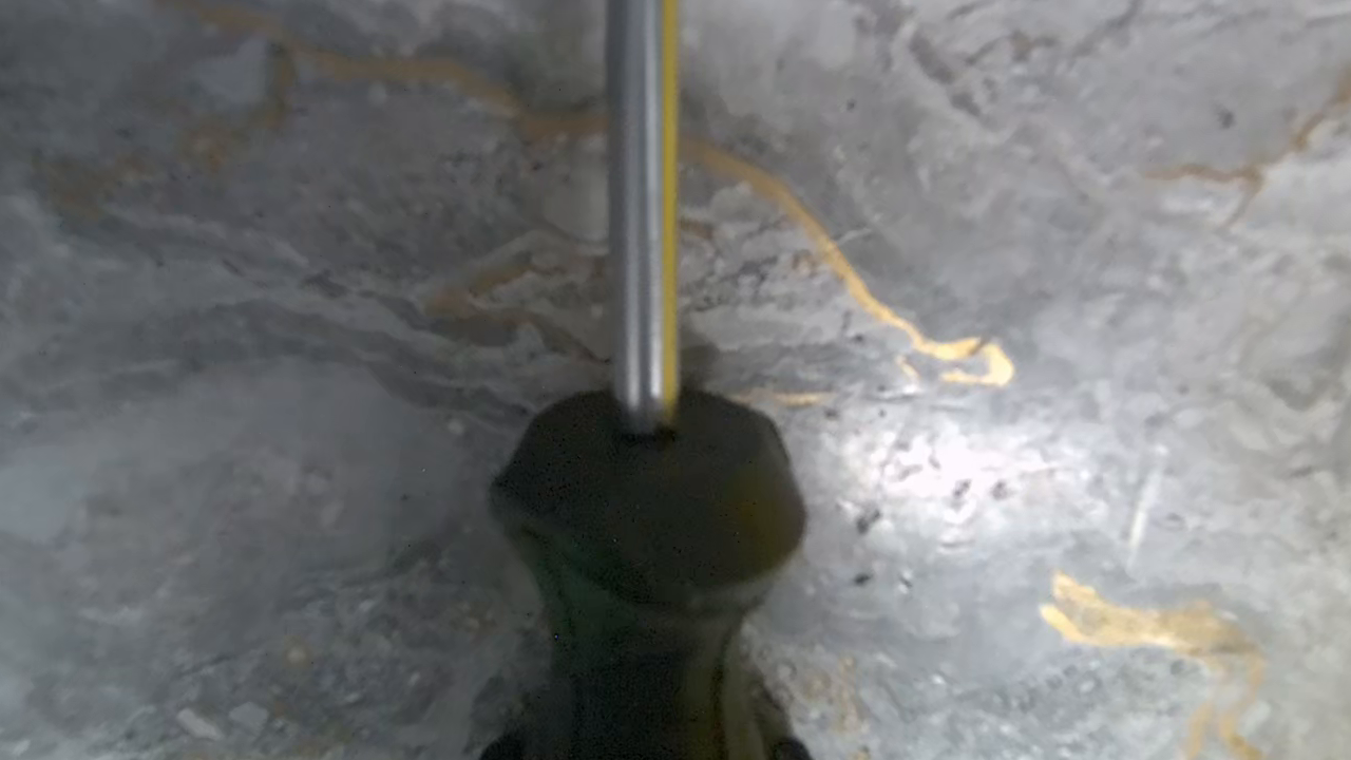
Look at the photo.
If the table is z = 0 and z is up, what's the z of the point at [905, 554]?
about 0.0 cm
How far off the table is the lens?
about 7.2 cm
